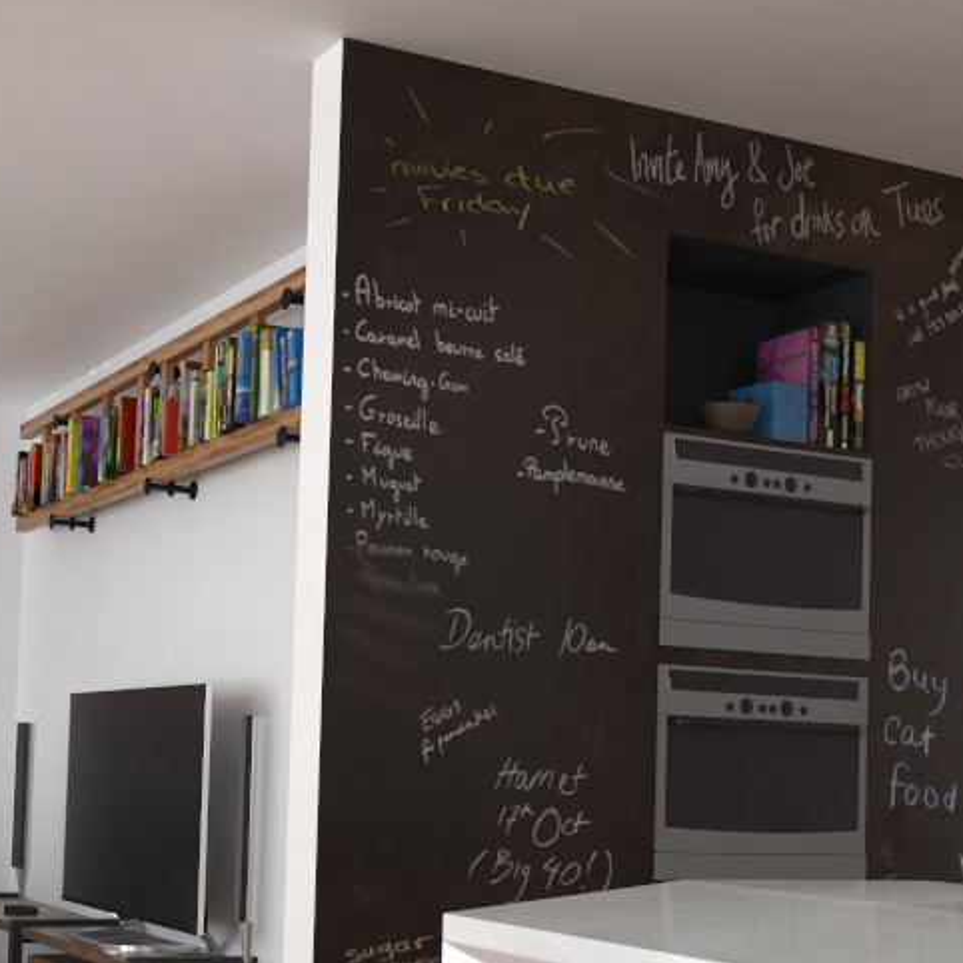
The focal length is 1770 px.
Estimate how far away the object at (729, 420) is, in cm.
398.2
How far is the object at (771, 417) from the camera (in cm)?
407.7
